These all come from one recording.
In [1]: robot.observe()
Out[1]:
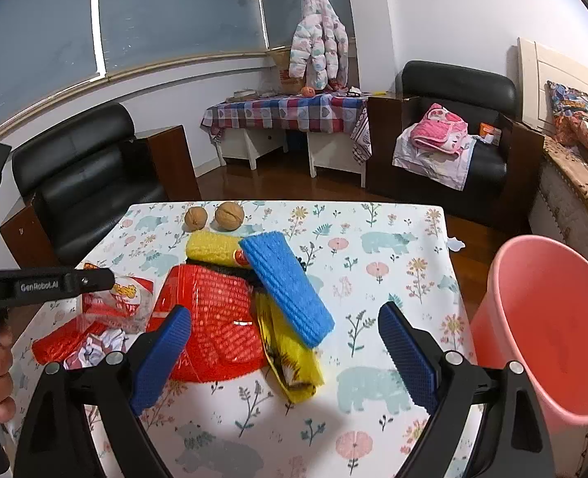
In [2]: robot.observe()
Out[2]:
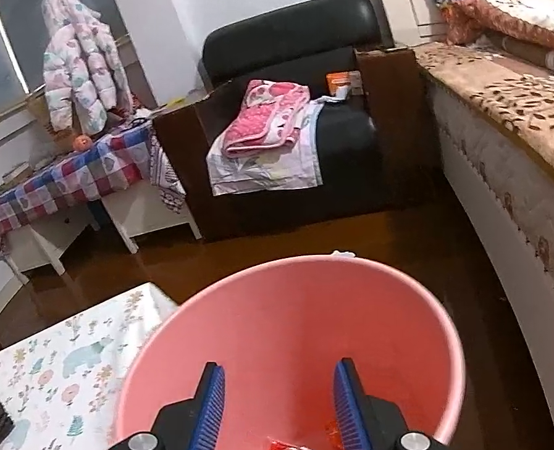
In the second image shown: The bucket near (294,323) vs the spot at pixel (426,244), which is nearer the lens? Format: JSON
{"result": "bucket near (294,323)"}
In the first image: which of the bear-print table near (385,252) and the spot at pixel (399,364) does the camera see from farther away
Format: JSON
{"result": "bear-print table near (385,252)"}
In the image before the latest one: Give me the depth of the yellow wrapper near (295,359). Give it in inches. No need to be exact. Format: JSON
{"result_in": 6}
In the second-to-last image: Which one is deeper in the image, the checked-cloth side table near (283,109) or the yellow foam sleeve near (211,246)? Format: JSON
{"result": "checked-cloth side table"}
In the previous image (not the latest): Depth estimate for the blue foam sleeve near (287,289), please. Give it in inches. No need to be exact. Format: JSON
{"result_in": 7}
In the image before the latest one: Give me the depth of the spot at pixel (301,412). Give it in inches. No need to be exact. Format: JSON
{"result_in": 6}
